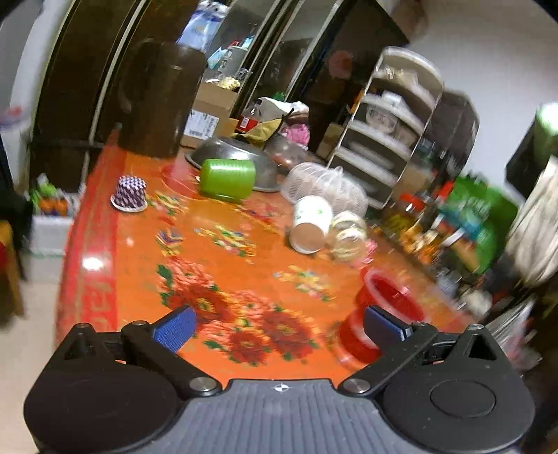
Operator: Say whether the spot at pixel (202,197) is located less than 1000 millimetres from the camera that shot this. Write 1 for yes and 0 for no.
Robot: 1
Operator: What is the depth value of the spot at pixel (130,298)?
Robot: 187 millimetres
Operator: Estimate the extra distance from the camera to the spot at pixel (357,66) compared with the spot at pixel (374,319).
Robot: 1158 millimetres
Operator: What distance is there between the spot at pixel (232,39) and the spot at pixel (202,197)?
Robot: 2579 millimetres
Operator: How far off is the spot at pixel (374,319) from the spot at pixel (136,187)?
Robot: 295 millimetres
